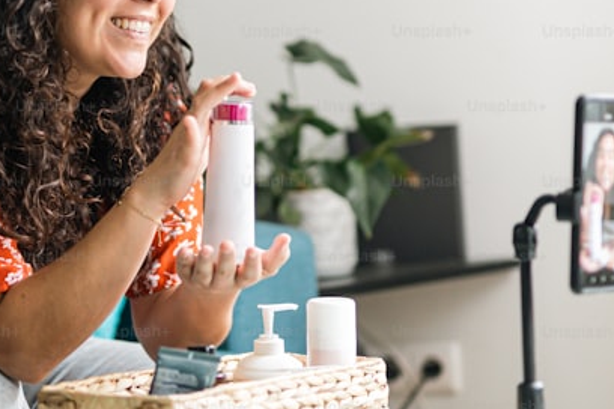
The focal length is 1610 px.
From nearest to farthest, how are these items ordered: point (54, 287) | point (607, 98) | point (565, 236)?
point (607, 98)
point (54, 287)
point (565, 236)

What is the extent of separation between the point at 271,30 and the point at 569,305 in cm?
73

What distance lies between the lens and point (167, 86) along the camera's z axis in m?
1.90

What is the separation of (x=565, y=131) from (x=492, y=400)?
0.49 metres

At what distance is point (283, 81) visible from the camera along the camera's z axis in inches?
118

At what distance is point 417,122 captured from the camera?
2.92 meters

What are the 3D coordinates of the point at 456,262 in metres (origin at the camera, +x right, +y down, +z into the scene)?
(0.26, 0.10, 2.84)

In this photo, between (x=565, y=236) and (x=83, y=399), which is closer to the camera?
(x=83, y=399)

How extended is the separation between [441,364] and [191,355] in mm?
1562

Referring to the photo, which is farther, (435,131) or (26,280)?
(435,131)

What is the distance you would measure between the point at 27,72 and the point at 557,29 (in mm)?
1334

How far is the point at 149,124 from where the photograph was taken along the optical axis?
1.87m

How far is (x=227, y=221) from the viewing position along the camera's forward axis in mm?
1591

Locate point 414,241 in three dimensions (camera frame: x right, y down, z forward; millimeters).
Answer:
(186, 64, 2867)

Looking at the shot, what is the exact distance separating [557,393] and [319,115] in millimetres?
654

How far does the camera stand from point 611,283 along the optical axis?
4.40 feet

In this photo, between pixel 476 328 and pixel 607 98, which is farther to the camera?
pixel 476 328

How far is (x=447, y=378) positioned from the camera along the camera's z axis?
291 centimetres

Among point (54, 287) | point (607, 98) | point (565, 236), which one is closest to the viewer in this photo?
point (607, 98)

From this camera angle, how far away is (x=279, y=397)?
55.7 inches

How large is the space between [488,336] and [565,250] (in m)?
0.21

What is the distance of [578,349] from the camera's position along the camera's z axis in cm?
279

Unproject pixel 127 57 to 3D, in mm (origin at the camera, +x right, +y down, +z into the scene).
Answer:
(-194, -159, 1738)
